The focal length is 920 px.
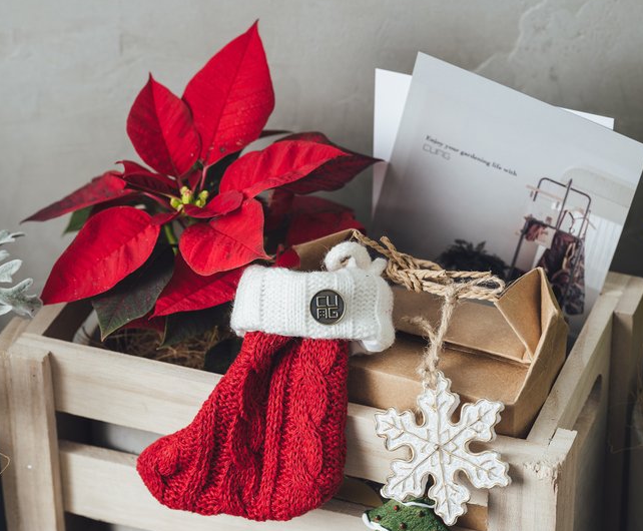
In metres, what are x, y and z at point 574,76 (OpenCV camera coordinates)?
(0.25, -0.19, 0.92)

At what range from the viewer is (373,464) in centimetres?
73

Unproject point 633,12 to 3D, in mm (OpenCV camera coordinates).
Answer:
(297, -241, 883)

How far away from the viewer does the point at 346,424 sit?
0.72 m

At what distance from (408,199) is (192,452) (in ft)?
1.11

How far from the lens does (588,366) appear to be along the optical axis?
0.78 metres

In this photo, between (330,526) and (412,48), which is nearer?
(330,526)

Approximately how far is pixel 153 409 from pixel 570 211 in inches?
16.0

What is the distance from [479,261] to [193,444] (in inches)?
12.7

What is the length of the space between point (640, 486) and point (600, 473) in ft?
0.27

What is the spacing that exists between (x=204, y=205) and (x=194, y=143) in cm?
7

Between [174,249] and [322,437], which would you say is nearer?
[322,437]

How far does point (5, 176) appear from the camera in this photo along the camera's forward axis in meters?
1.07

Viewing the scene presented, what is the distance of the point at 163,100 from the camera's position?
0.83m

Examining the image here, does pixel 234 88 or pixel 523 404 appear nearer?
pixel 523 404

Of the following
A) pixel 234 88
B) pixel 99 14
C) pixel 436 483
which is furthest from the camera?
pixel 99 14

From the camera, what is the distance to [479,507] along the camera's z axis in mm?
726

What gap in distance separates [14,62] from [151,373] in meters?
0.45

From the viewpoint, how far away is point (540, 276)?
718 mm

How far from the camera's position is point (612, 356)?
897 millimetres

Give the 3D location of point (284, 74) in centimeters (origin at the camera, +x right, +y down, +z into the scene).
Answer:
(-4, -20, 98)

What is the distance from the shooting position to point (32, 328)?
84cm

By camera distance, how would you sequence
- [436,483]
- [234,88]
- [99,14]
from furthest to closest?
1. [99,14]
2. [234,88]
3. [436,483]
